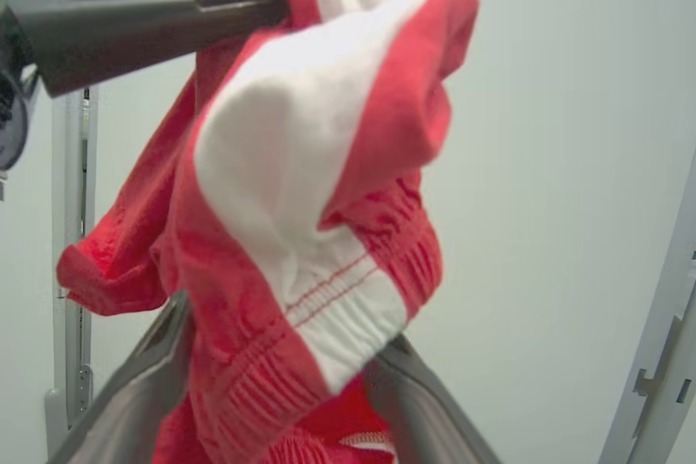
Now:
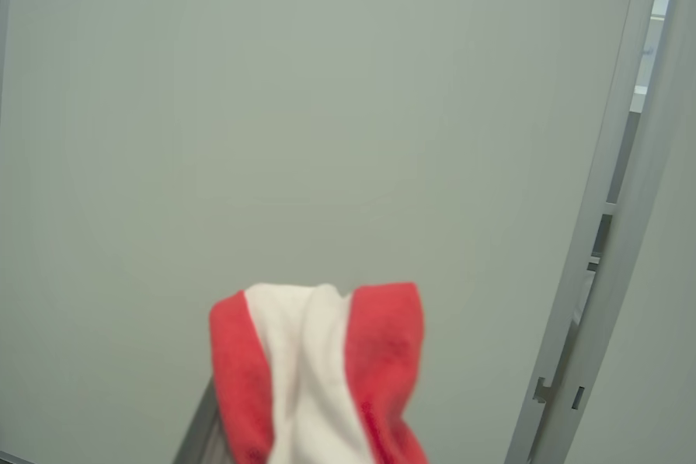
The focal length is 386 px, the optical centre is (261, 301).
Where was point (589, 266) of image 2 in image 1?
[694, 255]
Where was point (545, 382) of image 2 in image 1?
[647, 374]
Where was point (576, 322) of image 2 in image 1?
[679, 318]
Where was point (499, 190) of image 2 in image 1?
[594, 175]
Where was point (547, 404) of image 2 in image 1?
[649, 397]
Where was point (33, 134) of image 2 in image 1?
[128, 143]
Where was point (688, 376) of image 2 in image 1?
out of view
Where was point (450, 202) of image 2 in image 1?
[541, 189]
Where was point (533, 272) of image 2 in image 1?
[633, 259]
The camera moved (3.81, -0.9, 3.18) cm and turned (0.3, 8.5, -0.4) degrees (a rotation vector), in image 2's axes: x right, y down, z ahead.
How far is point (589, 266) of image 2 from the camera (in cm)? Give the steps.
Same point in image 1: (694, 255)
Lens distortion: too large to triangulate
Depth by eye ≈ 53.0 cm
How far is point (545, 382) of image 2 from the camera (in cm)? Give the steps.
Same point in image 1: (647, 374)
Lens distortion: too large to triangulate
Depth by eye ≈ 55.5 cm
